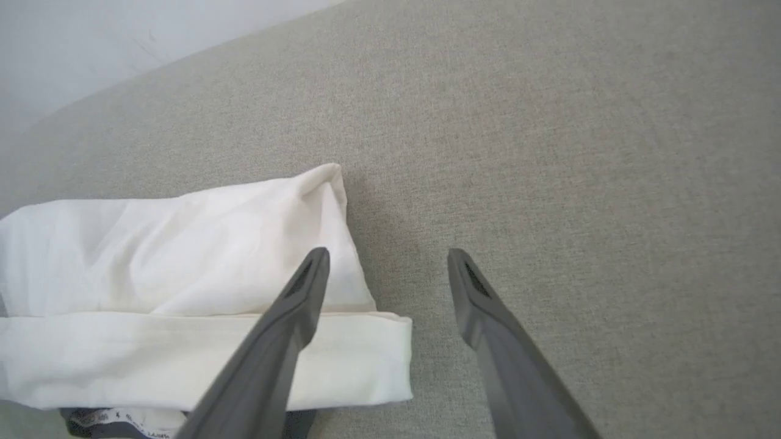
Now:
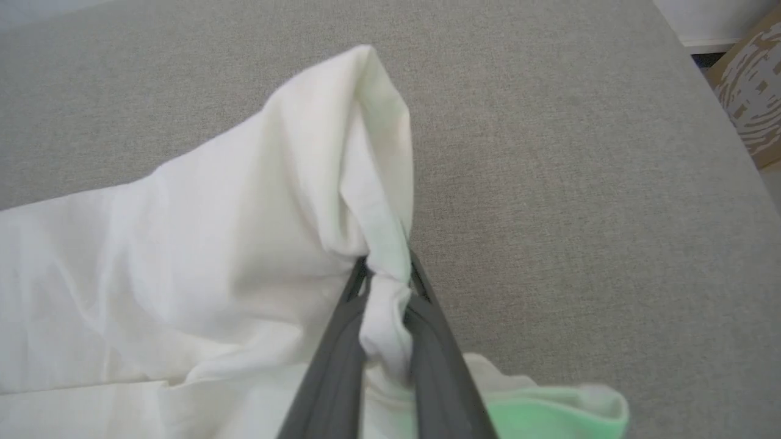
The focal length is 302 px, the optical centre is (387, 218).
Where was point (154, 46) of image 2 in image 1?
[272, 60]
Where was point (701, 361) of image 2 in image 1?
out of view
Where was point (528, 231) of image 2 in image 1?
[642, 171]
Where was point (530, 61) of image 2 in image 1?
[617, 27]
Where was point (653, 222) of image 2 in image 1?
out of view
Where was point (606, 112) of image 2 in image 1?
[707, 61]
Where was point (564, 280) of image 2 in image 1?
[692, 216]
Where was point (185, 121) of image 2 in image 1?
[302, 109]
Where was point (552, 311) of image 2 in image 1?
[683, 247]
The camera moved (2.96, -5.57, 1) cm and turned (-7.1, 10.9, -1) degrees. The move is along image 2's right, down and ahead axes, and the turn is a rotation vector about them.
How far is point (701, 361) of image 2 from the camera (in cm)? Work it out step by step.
Match in image 1: out of view, so can't triangulate
Depth by eye ≈ 16.0 cm
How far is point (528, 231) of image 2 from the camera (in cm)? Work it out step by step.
Match in image 1: (642, 171)
Lens distortion: small
With the camera's turn undone = (642, 171) rotated by (7.1, -10.9, 1) degrees = (562, 144)
Disparity in y = 144 - 231 = -87 px
Pixels from centre = 144 - 218 = -74 px
Depth = (focal length · move down - pixels from centre · move ahead) / disparity = (302 · (-5.57) - (-74) · 1) / (-87) = (-1682.14 - (-74)) / (-87) = -1608.14 / (-87) = 18.5 cm
